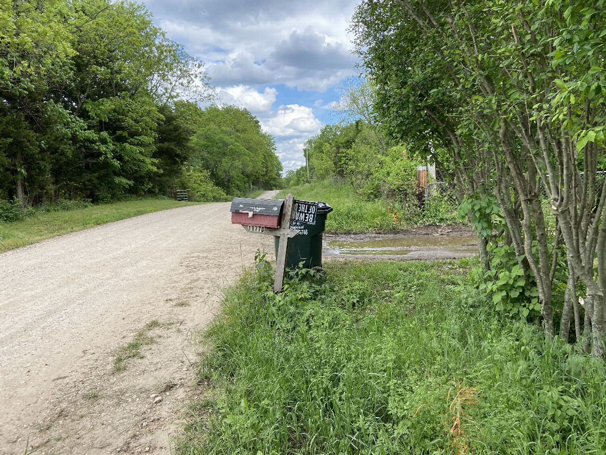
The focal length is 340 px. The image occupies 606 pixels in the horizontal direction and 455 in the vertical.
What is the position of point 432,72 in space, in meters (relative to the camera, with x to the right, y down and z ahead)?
(1.43, -1.73, 3.80)

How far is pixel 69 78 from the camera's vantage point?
52.6 ft

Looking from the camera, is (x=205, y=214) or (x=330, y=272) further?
(x=205, y=214)

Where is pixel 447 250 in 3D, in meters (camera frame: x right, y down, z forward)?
(3.62, 0.57, 8.55)

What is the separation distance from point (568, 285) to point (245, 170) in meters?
45.1

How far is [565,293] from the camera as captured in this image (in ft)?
9.67

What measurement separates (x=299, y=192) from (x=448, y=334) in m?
26.2

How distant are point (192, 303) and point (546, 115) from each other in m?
4.51

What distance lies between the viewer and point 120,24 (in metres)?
18.7

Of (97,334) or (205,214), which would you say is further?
(205,214)

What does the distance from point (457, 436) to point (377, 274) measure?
11.7 feet

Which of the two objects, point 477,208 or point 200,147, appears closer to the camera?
point 477,208

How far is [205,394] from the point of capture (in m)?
2.88

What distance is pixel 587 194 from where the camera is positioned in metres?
2.65

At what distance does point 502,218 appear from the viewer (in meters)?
3.81

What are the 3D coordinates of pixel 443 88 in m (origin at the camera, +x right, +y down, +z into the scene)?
(1.52, -1.51, 3.71)

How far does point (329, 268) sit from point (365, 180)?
10629 millimetres

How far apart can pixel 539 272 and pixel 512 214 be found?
589 mm

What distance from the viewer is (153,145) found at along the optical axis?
21.7 metres

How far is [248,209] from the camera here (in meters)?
4.50

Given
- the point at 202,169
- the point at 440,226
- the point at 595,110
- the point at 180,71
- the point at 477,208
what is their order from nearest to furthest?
1. the point at 595,110
2. the point at 477,208
3. the point at 440,226
4. the point at 180,71
5. the point at 202,169

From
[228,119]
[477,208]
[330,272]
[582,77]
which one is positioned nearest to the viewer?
[582,77]

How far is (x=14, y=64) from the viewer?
11328 millimetres
